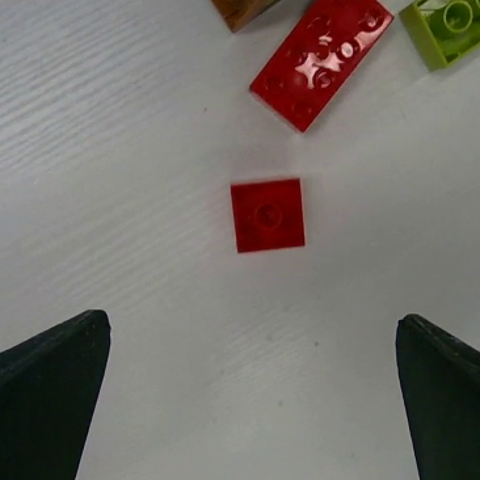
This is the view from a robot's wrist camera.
- the move from the longer red brick seen at (320, 50) to the small square red brick seen at (268, 213) in camera left/right, up/down, forward/back? Round it.
- left: 2 centimetres, then down: 7 centimetres, then forward: 2 centimetres
- Does the small square red brick seen at (268, 213) have a width above 6 centimetres?
- nope
